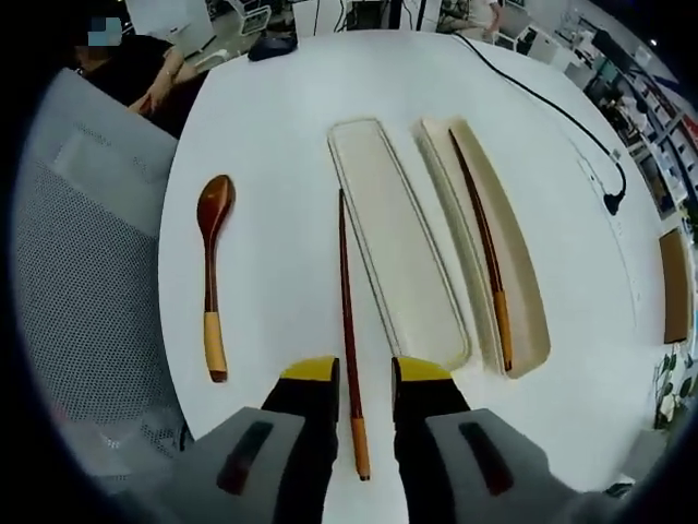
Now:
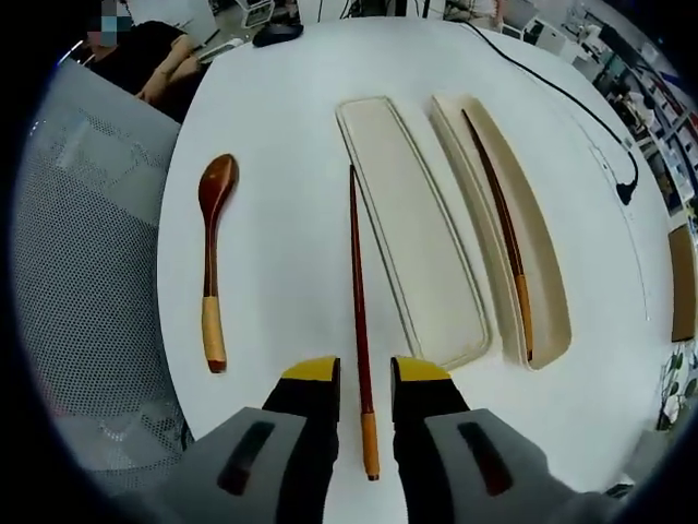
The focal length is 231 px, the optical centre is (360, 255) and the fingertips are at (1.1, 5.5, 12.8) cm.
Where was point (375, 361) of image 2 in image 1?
[363, 370]
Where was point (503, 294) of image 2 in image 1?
[482, 308]
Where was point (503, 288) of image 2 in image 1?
[481, 304]
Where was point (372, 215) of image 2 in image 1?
[359, 238]
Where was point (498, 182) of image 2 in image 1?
[481, 204]
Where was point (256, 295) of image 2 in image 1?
[254, 310]
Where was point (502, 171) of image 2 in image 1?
[485, 192]
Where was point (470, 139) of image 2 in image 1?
[456, 160]
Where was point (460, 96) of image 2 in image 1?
[448, 118]
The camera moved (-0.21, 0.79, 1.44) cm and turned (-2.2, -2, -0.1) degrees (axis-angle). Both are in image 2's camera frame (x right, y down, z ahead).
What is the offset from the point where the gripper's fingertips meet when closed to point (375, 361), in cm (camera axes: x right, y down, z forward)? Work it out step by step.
In image 1: (363, 370)
Lens distortion: small
Without the rotation = (363, 370) rotated by (2.2, 2, 0.1) degrees = (371, 359)
Disparity in x = 371 − 375 = -4 px, too small to triangulate
Estimated depth ≈ 13.1 cm
Right of the camera ≈ 1.0 cm
Down from the camera ≈ 6.6 cm
From the fingertips = (right, down, depth) − fingertips = (1.0, 6.6, 13.1) − (1.1, 5.5, 12.8) = (-0.1, 1.1, 0.3) cm
Between the fingers? maybe
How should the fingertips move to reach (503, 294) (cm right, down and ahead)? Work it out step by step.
In image 1: (482, 308)
Lens distortion: too large to triangulate
Estimated depth ≈ 13.3 cm
Right of the camera ≈ 9.7 cm
Down from the camera ≈ 2.7 cm
From the fingertips = (right, down, depth) − fingertips = (9.7, 2.7, 13.3) − (1.1, 5.5, 12.8) = (8.6, -2.8, 0.5) cm
Between the fingers? no
